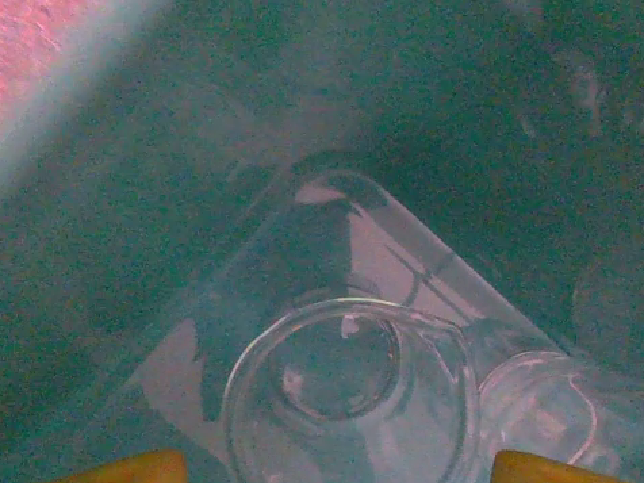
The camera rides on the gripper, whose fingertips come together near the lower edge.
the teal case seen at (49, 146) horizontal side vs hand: left
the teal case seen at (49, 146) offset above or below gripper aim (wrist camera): 4 cm up
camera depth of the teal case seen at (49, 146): 15 cm
